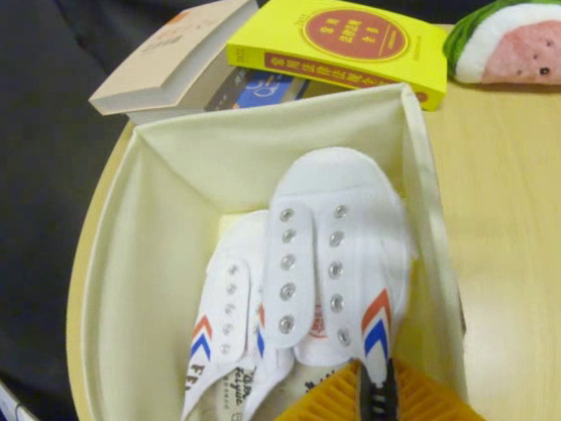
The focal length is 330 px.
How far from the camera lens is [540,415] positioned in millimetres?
148

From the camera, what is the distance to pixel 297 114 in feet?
0.59

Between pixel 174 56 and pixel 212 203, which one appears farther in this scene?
pixel 174 56

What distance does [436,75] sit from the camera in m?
0.32

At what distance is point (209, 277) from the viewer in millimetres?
268

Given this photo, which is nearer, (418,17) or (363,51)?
(363,51)

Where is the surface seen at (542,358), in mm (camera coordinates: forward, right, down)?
(175, 203, 146)

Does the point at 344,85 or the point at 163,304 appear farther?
the point at 344,85

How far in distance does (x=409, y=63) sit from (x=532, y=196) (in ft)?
0.74

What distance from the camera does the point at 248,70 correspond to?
39.2cm

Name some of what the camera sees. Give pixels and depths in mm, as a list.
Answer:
- open storage box (146, 253): 221 mm

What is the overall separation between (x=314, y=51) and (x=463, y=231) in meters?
0.28

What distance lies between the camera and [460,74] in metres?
0.33

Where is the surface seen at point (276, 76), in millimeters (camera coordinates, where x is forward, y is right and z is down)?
(389, -16, -196)

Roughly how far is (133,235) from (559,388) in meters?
0.36

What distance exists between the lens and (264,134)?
201 millimetres

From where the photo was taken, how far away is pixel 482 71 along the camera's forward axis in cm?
30.4

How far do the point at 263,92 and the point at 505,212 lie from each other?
0.32 meters
